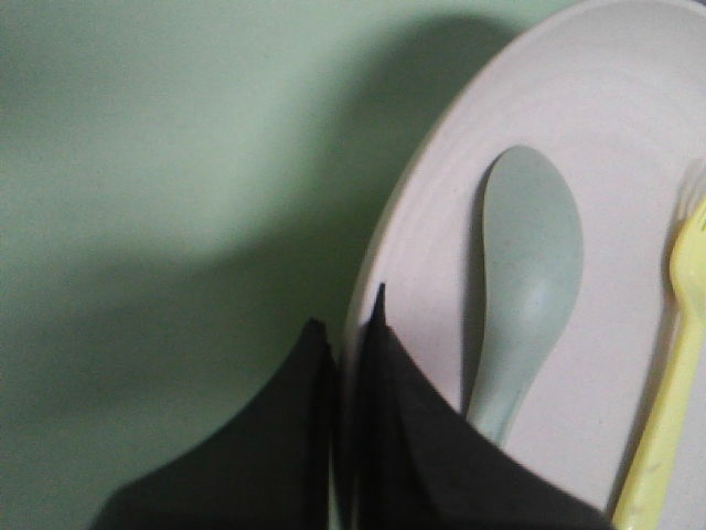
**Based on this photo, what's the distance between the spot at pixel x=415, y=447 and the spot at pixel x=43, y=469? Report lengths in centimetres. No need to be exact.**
9 cm.

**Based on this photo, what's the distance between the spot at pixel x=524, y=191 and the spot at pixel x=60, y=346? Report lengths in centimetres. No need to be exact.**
13 cm.

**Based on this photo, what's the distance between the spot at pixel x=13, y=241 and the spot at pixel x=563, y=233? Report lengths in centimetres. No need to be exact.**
15 cm.

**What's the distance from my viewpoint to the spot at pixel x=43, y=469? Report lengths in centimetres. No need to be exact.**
12 cm.

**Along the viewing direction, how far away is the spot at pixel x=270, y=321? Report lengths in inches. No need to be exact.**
6 in.

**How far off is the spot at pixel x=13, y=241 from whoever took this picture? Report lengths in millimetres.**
121 mm.

